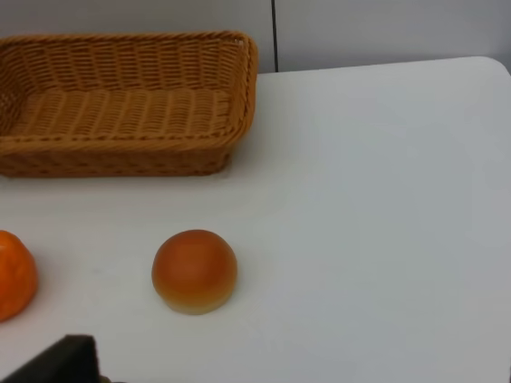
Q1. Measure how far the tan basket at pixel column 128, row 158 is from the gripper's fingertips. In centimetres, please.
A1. 43.7 cm

